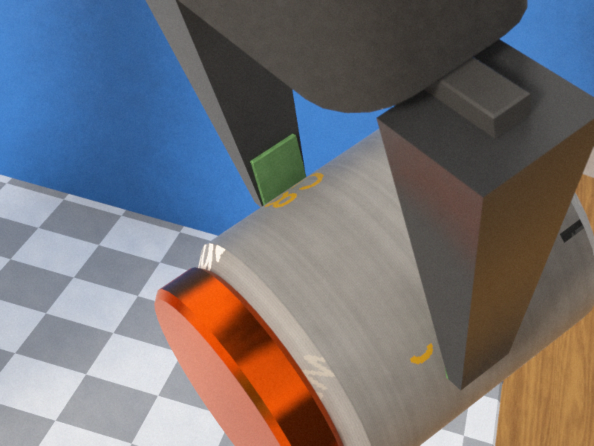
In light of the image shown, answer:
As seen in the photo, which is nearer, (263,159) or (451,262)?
(451,262)

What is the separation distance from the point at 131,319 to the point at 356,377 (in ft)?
1.532

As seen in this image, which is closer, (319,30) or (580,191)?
(319,30)

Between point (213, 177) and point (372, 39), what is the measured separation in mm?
626

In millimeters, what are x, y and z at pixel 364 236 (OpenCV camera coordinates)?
(18, 4, 299)

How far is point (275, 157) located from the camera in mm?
338

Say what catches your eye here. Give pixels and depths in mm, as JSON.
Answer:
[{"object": "jar", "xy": [341, 316], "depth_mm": 290}]

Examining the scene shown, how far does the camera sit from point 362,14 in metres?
0.198

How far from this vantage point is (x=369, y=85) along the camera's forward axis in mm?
210

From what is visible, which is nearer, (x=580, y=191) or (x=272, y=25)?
(x=272, y=25)

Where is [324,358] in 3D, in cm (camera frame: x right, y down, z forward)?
(0.7, 3.4, 28.6)

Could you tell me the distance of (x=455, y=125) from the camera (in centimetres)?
21.8

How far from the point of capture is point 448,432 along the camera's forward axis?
70.0 cm

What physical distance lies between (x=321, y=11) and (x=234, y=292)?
0.380ft

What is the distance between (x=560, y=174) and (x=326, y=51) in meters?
0.054

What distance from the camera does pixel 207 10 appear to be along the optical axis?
23.7cm

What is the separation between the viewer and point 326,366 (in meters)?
0.287

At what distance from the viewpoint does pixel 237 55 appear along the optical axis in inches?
12.20
